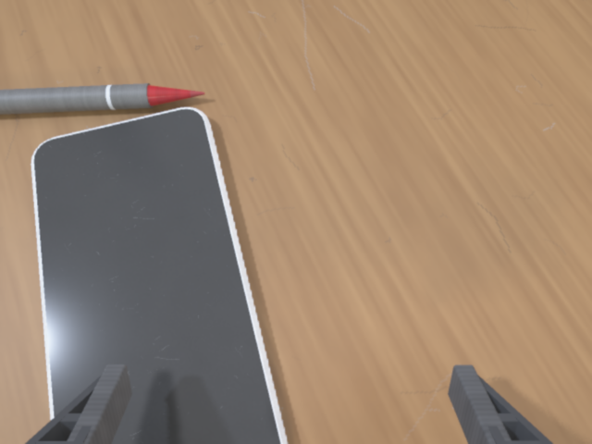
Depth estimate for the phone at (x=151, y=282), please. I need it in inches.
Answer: 7 inches
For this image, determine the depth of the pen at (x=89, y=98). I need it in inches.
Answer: 8 inches
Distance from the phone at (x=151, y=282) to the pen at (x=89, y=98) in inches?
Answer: 4 inches
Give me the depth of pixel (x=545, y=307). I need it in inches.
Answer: 7 inches
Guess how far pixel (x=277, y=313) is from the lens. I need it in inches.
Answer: 7 inches
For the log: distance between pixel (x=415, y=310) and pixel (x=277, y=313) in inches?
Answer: 2 inches
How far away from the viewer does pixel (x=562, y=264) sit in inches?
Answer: 7 inches
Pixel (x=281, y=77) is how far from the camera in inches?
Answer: 8 inches
